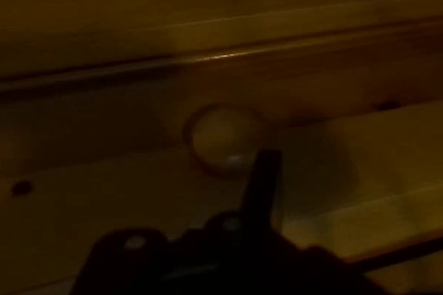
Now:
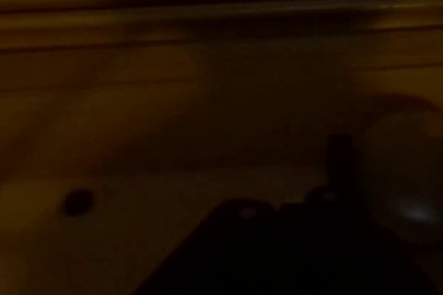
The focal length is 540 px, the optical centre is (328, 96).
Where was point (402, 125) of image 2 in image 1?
[213, 115]
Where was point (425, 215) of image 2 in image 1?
[228, 155]
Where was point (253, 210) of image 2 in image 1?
on the gripper
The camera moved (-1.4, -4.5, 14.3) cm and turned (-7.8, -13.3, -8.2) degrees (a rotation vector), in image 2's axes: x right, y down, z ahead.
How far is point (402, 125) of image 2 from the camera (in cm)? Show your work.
Same point in image 1: (213, 115)
Lens distortion: small
With the camera's turn undone = (213, 115) rotated by (7.8, 13.3, 8.2) degrees = (343, 34)
Parallax in y = 34 − 125 = -91 px
Pixels from centre = 34 − 96 = -62 px
Depth = (focal length × move down − pixels from centre × move ahead) ÷ parallax = (540 × (-4.5) − (-62) × 14.3) ÷ (-91) = (-2430 − (-886.6)) ÷ (-91) = -1543.4 ÷ (-91) = 17.0 cm
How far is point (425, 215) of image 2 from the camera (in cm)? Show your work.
Same point in image 1: (228, 155)
Lens distortion: small
With the camera's turn undone = (228, 155) rotated by (7.8, 13.3, 8.2) degrees = (352, 75)
Parallax in y = 75 − 215 = -140 px
Pixels from centre = 75 − 96 = -21 px
Depth = (focal length × move down − pixels from centre × move ahead) ÷ parallax = (540 × (-4.5) − (-21) × 14.3) ÷ (-140) = (-2430 − (-300.3)) ÷ (-140) = -2129.7 ÷ (-140) = 15.2 cm
